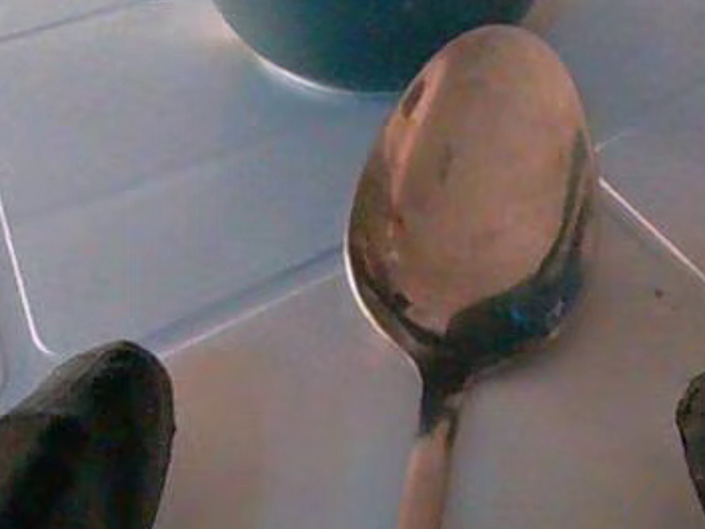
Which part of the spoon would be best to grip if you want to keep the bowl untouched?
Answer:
Its handle
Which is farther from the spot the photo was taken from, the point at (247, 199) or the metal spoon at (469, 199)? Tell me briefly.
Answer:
My answer is the point at (247, 199).
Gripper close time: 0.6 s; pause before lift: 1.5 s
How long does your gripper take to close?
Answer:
0.6 s
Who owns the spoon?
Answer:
I can't tell from the photo who owns it.
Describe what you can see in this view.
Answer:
A shiny metal spoon lies on a pale surface marked with lines, its handle running off the bottom of the view. Part of a dark teal, rounded object shows at the top. Dark gripper fingertips show at the lower left and right edges.
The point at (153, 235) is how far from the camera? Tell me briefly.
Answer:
The camera is 14.5 cm from the point at (153, 235).
